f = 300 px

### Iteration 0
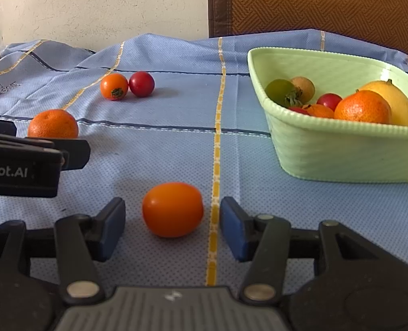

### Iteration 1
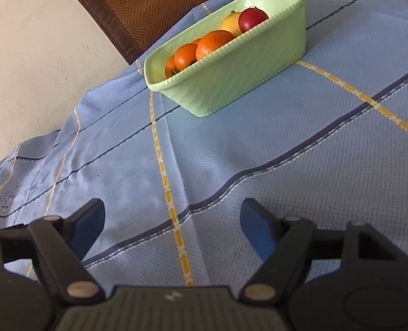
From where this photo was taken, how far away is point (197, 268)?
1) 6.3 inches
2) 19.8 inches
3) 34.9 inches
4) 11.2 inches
1) 6.3 inches
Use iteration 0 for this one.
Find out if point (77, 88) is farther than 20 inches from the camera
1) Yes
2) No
2) No
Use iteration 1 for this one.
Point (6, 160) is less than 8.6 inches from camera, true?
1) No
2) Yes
1) No
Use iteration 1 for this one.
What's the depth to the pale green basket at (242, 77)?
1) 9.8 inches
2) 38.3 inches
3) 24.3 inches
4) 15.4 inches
1) 9.8 inches
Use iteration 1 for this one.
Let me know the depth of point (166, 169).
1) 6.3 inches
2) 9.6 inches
2) 9.6 inches
